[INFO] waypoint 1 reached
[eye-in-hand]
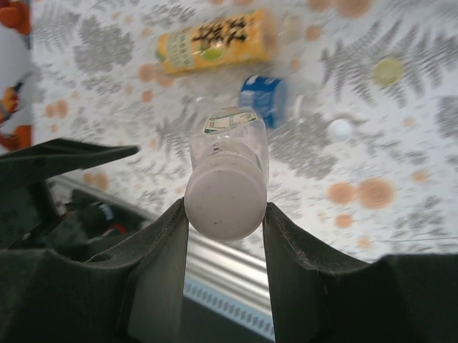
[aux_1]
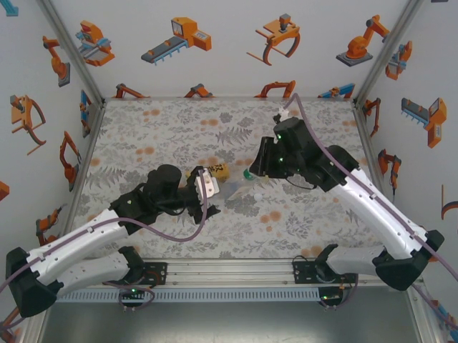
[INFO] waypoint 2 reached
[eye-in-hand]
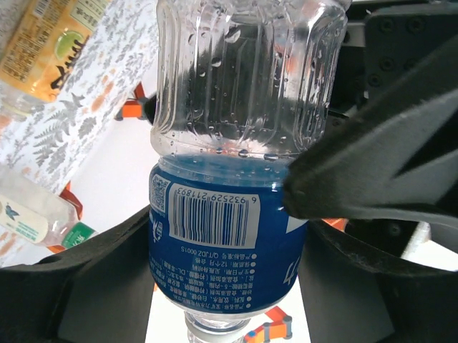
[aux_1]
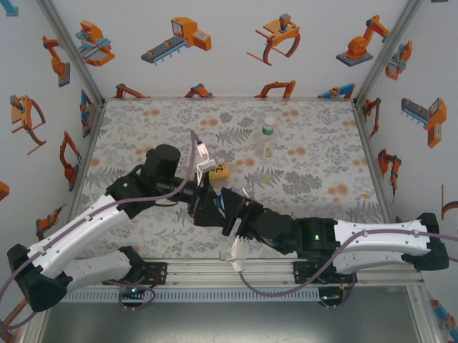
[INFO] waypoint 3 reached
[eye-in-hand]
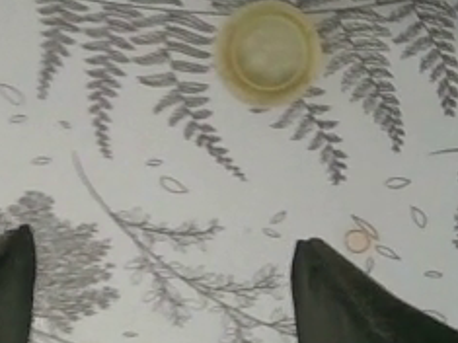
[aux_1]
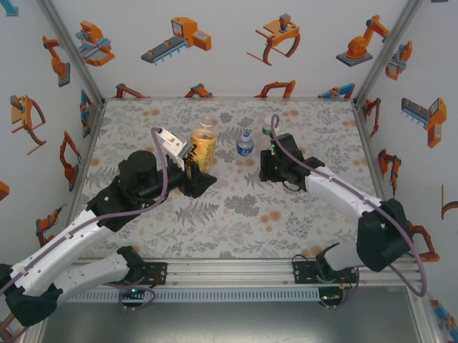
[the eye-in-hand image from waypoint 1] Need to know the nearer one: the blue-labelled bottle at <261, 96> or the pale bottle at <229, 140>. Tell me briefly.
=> Going with the pale bottle.
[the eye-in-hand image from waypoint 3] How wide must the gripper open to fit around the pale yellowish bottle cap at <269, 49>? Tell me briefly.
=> The pale yellowish bottle cap at <269, 49>: about 3.0 cm.
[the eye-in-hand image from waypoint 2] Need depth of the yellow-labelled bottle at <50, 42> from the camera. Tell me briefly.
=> Roughly 30.5 cm.
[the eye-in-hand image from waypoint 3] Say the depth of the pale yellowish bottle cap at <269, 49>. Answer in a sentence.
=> The depth is 22.7 cm.
